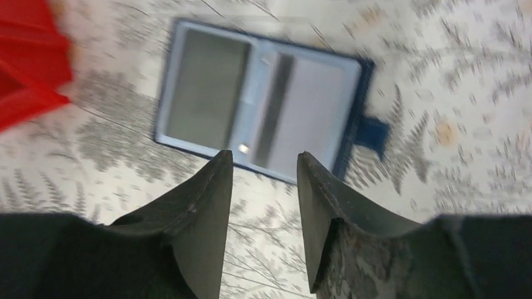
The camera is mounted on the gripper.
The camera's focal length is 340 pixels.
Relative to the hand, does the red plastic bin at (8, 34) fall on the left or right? left
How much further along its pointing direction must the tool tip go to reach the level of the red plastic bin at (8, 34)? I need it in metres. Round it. 0.12 m
